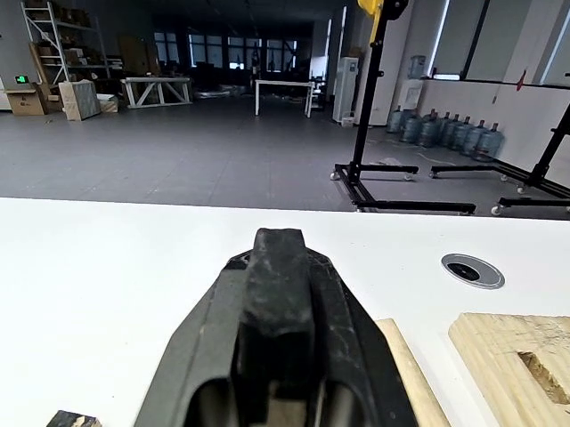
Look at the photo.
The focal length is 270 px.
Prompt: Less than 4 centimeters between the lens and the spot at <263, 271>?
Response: no

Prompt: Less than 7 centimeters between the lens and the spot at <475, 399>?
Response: no

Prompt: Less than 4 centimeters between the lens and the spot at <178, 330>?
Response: no

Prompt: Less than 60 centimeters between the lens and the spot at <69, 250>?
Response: yes

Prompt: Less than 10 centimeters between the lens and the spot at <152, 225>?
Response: no

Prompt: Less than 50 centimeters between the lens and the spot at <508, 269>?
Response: yes

